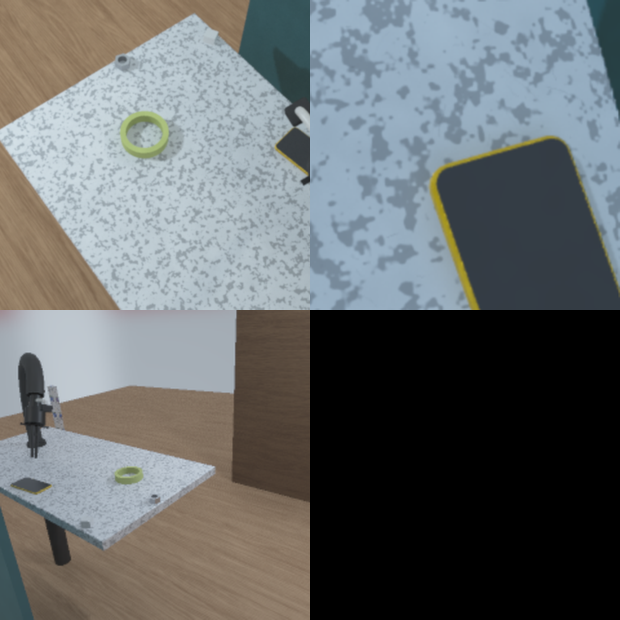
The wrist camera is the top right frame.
(1) When you look at this picture and think about how far things are from the camera, which would you say is nearer, pixel (470, 234) or pixel (587, 52)?
Solution: Closer: pixel (470, 234)
(2) When you look at this picture and think about how far things are from the camera, which would you say is nearer, the phone at (544, 291) or pixel (563, 103)?
Solution: Closer: the phone at (544, 291)
(3) If you stretched a string from the phone at (544, 291) straight to pixel (563, 103), how long would it be?
Solution: Just about 0.096 m.
